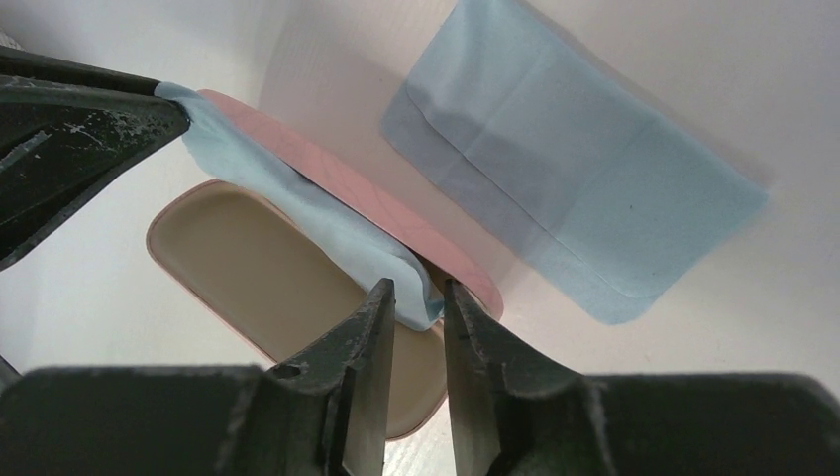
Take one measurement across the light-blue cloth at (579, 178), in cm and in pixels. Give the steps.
Real size ≈ 13.7 cm
Edge pixels: (421, 57), (691, 264)
Apparent size = √((691 − 421)² + (264 − 57)²) = 340 px
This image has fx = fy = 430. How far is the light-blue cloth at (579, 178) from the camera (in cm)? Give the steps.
Depth = focal length × real size / apparent size = 430 × 13.7 / 340 = 17.3 cm
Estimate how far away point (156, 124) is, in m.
0.14
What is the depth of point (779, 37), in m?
0.14
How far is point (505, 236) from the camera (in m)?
0.18
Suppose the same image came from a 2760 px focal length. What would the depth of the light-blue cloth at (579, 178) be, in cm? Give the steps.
Depth = focal length × real size / apparent size = 2760 × 13.7 / 340 = 111.2 cm
